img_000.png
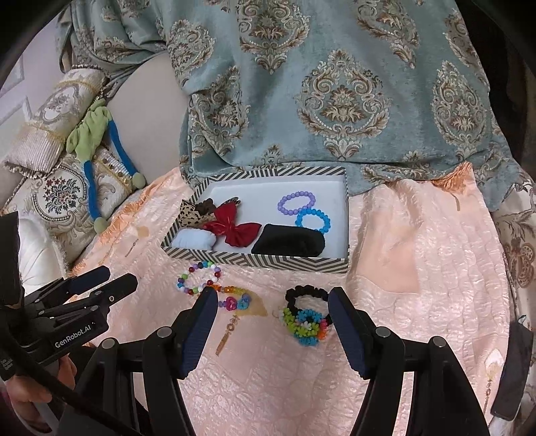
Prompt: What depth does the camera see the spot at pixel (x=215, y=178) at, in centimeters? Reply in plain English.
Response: The distance between the camera and the spot at pixel (x=215, y=178) comes out to 48 cm.

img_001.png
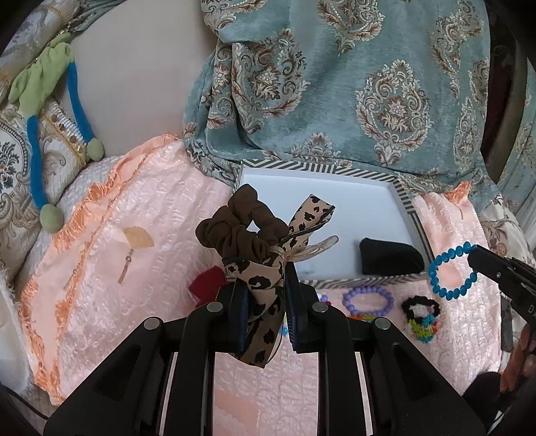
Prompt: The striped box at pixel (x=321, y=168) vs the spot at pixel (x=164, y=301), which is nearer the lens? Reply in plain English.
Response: Of the two, the striped box at pixel (x=321, y=168) and the spot at pixel (x=164, y=301), the one nearest the camera is the spot at pixel (x=164, y=301).

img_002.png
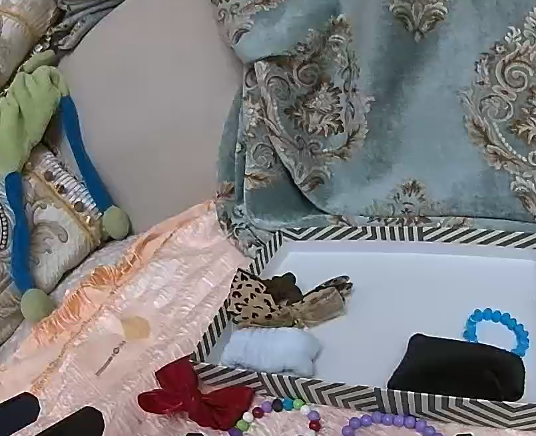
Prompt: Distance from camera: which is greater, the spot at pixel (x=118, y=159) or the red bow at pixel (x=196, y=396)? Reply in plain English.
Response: Between the spot at pixel (x=118, y=159) and the red bow at pixel (x=196, y=396), the greater distance from the camera belongs to the spot at pixel (x=118, y=159).

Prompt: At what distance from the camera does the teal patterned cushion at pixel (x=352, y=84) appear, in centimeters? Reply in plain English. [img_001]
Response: The estimated depth of the teal patterned cushion at pixel (x=352, y=84) from the camera is 34 cm.

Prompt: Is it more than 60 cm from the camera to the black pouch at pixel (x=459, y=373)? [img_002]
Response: no

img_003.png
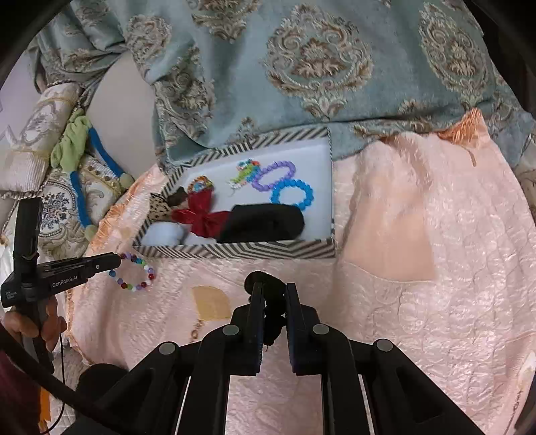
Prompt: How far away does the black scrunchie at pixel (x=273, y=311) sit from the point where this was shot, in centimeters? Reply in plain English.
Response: The estimated depth of the black scrunchie at pixel (x=273, y=311) from the camera is 12 cm.

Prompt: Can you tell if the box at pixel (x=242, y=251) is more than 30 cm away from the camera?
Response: no

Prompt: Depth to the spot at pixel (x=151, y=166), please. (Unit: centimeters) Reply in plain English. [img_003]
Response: Along the camera's viewing axis, the spot at pixel (x=151, y=166) is 66 cm out.

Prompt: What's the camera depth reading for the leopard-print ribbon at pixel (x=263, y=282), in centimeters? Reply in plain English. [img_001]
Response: The image puts the leopard-print ribbon at pixel (x=263, y=282) at a depth of 10 cm.

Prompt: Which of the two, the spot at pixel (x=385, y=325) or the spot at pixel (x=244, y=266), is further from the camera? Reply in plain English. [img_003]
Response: Depth comparison of the spot at pixel (x=385, y=325) and the spot at pixel (x=244, y=266): the farther is the spot at pixel (x=244, y=266).

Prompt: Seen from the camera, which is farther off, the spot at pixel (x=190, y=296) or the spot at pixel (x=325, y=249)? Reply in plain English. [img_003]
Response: Comparing how far the spot at pixel (x=190, y=296) and the spot at pixel (x=325, y=249) are from the camera, the farther is the spot at pixel (x=190, y=296).

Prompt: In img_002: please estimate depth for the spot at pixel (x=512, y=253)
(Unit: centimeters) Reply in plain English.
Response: The camera sees the spot at pixel (x=512, y=253) at a depth of 39 cm.

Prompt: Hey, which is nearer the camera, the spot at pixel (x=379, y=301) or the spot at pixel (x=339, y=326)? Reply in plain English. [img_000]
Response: Checking the spot at pixel (x=379, y=301) against the spot at pixel (x=339, y=326), the one with less depth is the spot at pixel (x=339, y=326).

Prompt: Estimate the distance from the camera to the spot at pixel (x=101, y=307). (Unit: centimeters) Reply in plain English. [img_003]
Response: The depth of the spot at pixel (x=101, y=307) is 27 cm.

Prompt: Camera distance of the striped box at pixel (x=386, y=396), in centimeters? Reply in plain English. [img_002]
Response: The camera is separated from the striped box at pixel (x=386, y=396) by 27 cm.

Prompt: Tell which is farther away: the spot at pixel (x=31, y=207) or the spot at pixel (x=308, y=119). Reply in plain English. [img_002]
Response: Of the two, the spot at pixel (x=31, y=207) and the spot at pixel (x=308, y=119), the farther is the spot at pixel (x=31, y=207).

